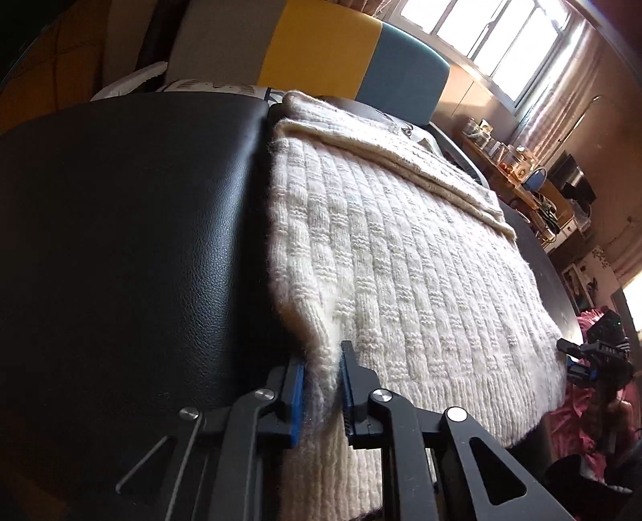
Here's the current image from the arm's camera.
> What's the camera's distance to the surface at 518,180?
I'd say 1113 mm.
> I need to know if the surface at 458,380 is closer than 60 mm to the camera. Reply YES or NO.
NO.
> Say how much deeper the surface at 443,332 sits than the surface at 179,441.
It's 106 mm deeper.
> Distance of the surface at 224,276 from the lens?
Its depth is about 148 mm.
> please estimate depth for the surface at 173,239
Close to 148 mm.
> Please give distance of the surface at 443,332 from the surface at 179,441.
Looks like 174 mm.
> Tell me the distance from the viewpoint to the surface at 149,299.
The depth is 121 mm.
